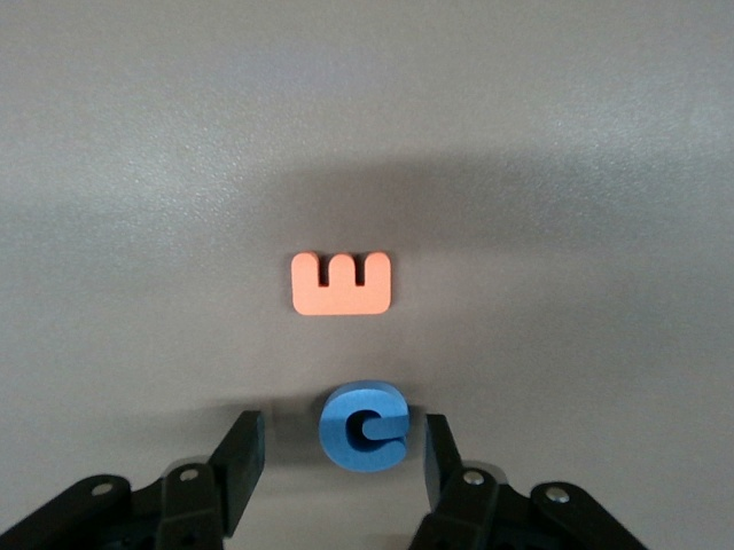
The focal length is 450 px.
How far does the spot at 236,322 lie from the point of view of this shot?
15.3 centimeters
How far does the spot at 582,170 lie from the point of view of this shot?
14.6 centimeters
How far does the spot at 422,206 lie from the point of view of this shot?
14.7 centimeters
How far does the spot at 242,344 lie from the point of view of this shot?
15.4 centimeters
